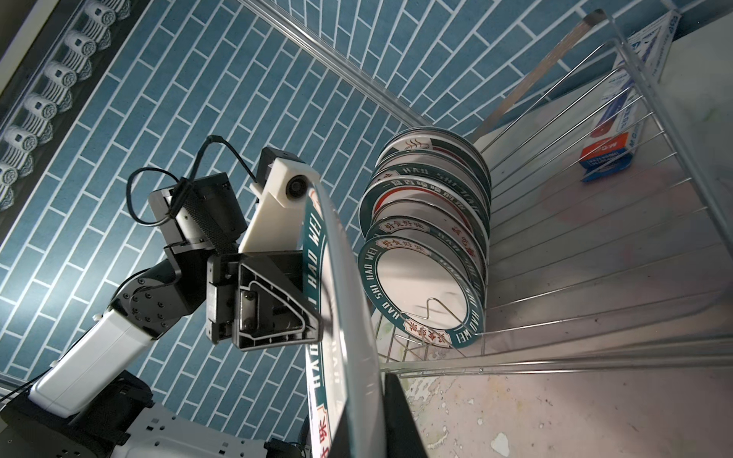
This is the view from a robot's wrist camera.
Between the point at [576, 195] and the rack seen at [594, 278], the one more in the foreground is the rack seen at [594, 278].
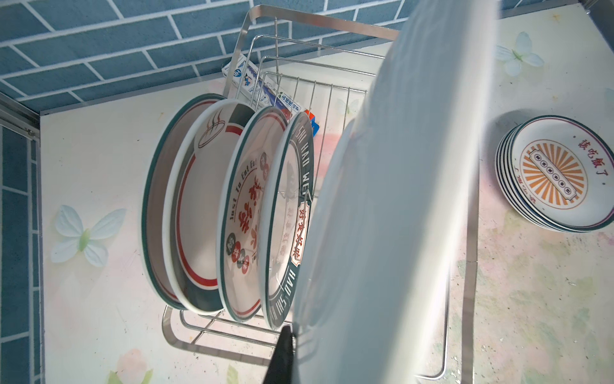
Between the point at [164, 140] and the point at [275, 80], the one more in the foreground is the point at [164, 140].
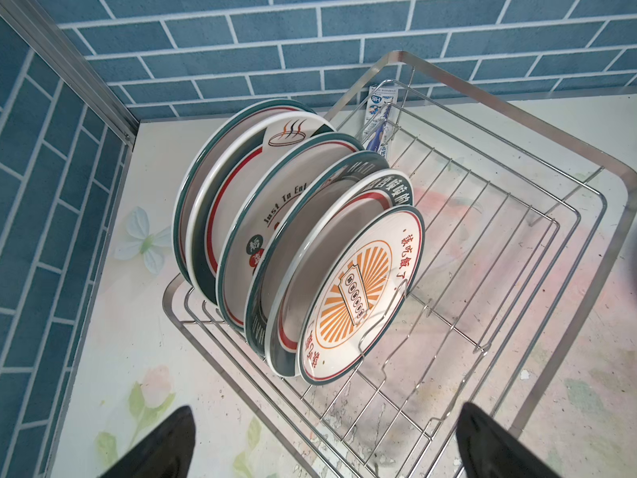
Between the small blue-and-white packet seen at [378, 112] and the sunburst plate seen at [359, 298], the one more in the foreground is the sunburst plate.
